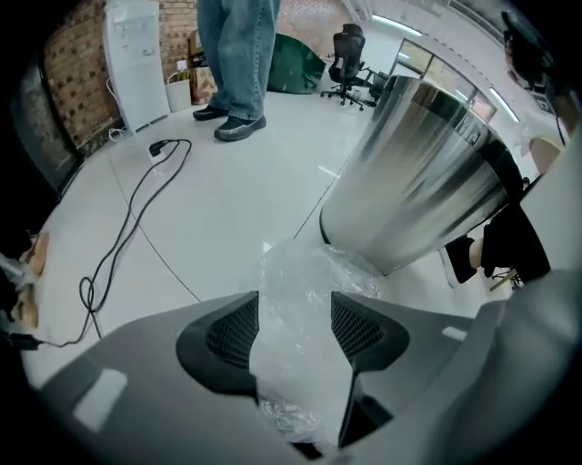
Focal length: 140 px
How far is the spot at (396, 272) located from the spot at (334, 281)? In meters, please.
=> I'd say 0.190 meters.
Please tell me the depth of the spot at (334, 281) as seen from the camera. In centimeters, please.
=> 25.6 centimeters.
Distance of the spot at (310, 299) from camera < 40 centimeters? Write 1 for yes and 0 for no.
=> 1
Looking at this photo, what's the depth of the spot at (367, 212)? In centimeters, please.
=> Estimated at 20.3 centimeters.
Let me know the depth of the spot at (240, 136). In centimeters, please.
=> I'd say 46.1 centimeters.
